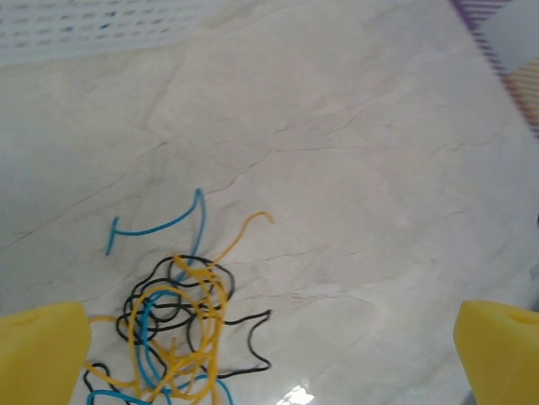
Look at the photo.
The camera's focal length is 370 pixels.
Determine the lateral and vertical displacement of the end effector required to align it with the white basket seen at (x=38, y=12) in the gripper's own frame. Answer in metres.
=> Shift 0.108 metres to the left and 0.069 metres up.
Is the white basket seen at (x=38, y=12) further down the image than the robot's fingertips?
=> No.
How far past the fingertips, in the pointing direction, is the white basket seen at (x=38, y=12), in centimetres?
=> Approx. 11.9 centimetres.
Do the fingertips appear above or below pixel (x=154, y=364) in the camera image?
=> In the camera image, the fingertips are above pixel (x=154, y=364).
